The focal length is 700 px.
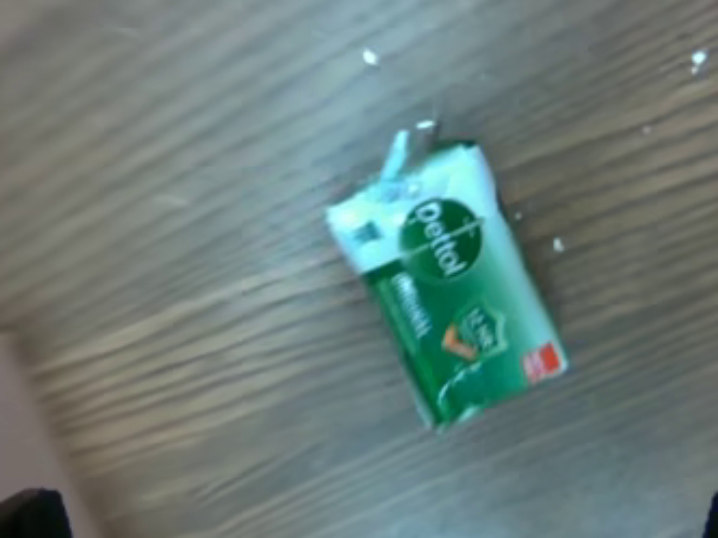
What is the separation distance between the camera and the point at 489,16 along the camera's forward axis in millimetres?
245

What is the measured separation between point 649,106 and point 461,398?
0.123 meters

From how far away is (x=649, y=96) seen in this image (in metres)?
0.246

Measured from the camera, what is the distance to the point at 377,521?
0.289m

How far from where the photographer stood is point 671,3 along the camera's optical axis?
239 millimetres

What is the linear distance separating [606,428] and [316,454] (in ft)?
0.379

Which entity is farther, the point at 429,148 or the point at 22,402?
the point at 22,402

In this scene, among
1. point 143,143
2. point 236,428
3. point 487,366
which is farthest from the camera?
point 236,428

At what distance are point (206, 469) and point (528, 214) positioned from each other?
0.166 m

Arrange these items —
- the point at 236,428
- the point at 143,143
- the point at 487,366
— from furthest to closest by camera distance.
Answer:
the point at 236,428, the point at 143,143, the point at 487,366

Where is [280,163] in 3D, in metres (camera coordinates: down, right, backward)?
(-0.039, -0.029, -0.262)

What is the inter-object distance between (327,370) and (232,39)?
12.9cm

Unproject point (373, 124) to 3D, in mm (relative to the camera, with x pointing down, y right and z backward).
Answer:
(-53, 5, -256)

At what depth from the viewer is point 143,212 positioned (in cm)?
27.0

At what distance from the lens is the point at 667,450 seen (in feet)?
0.890

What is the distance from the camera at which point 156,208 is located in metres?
0.270

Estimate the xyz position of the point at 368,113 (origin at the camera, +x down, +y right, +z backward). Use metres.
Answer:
(-0.056, 0.004, -0.256)

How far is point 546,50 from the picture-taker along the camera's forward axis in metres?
0.246

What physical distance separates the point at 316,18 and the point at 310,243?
81mm

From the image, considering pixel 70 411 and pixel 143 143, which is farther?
pixel 70 411

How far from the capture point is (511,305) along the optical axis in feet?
0.780

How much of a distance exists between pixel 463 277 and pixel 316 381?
0.079 metres
